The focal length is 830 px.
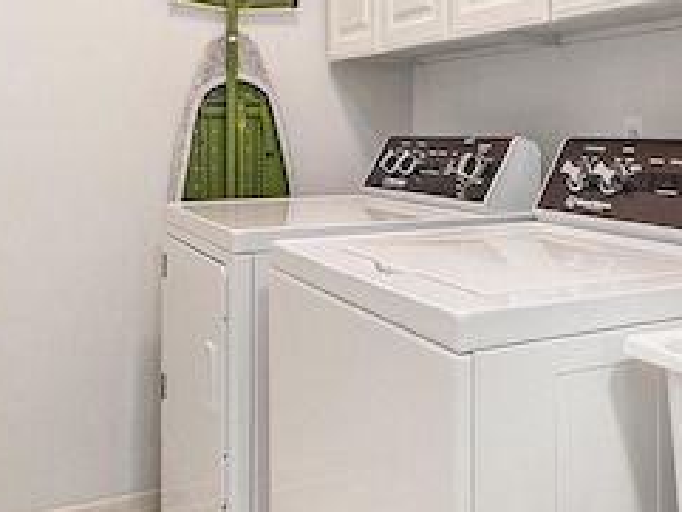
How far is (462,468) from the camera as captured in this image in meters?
1.01

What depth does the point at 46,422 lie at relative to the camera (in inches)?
105

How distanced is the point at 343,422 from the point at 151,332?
5.10 feet

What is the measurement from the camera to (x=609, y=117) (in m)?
2.03

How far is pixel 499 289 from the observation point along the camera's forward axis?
44.0 inches

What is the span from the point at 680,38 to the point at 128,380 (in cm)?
191

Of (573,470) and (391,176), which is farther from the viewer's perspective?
(391,176)

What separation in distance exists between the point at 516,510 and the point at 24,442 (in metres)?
1.98

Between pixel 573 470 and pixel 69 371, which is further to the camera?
pixel 69 371

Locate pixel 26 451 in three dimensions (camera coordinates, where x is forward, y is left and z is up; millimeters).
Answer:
(2644, 911, -555)

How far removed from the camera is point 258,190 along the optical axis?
2.76 m

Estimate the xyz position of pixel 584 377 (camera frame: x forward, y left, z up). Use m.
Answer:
(1.06, -0.31, -0.15)

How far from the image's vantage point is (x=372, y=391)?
1.19 metres

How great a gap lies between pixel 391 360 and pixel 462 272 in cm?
20

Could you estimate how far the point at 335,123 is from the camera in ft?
9.54

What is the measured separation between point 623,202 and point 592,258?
12.4 inches

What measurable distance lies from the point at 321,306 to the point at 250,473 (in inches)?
23.5

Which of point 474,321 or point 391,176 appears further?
point 391,176

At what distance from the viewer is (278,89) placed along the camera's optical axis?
2805mm

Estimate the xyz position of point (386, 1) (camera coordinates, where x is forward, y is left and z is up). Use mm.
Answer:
(2385, -139, 762)

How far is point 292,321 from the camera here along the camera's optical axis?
4.79ft
